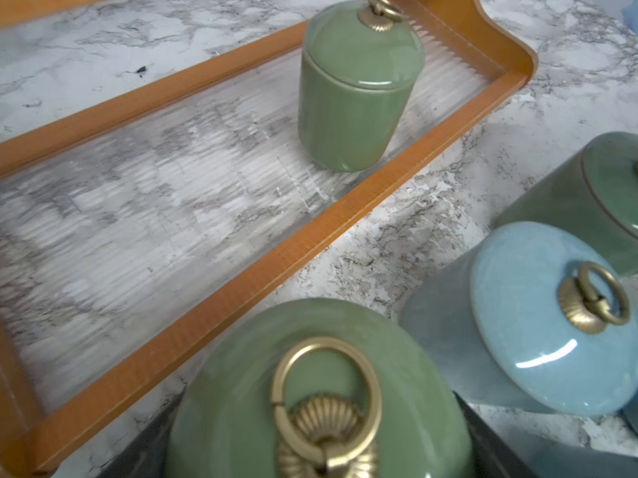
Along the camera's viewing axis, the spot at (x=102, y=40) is 27cm out.
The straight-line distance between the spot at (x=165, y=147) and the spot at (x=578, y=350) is 27cm.
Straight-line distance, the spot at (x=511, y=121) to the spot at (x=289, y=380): 35cm.
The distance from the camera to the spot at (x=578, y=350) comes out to 11cm.
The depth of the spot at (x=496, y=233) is 13cm.
